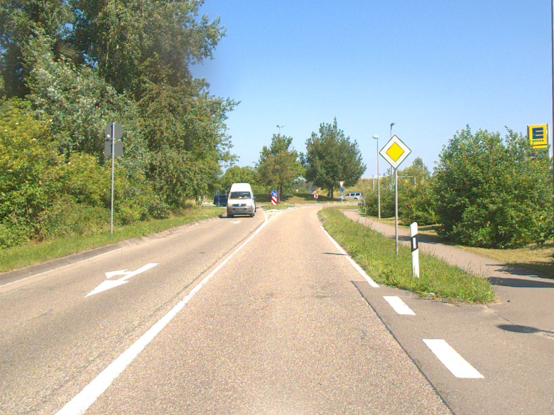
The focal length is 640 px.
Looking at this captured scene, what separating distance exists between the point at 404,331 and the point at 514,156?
1678 cm

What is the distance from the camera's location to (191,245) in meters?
19.1

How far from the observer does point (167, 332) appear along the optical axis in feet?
23.6

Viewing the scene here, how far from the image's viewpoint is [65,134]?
3012 centimetres

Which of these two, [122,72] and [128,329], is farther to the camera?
[122,72]

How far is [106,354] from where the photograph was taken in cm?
627

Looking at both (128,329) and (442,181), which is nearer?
(128,329)

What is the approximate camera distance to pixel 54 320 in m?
7.85

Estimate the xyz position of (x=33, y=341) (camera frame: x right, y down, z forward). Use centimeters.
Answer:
(-250, 131, 667)

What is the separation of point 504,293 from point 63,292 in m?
7.02

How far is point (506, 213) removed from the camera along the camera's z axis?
21.3 meters

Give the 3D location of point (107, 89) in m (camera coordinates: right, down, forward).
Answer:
(-8.81, -5.84, 33.32)

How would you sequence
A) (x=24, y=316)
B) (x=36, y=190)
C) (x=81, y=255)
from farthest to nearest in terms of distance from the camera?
(x=36, y=190) → (x=81, y=255) → (x=24, y=316)

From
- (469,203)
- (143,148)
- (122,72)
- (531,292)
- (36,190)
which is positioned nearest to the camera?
(531,292)

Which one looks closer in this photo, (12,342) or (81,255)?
(12,342)

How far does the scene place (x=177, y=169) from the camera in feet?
128

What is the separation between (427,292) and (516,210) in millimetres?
12709

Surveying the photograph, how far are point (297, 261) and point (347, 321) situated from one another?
670 centimetres

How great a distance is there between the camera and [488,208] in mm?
21738

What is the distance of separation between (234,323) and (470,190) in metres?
16.9

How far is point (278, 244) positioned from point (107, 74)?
82.8 ft

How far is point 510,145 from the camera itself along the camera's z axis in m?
23.2

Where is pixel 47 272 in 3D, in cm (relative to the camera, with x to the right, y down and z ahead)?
(-452, 122, 1271)
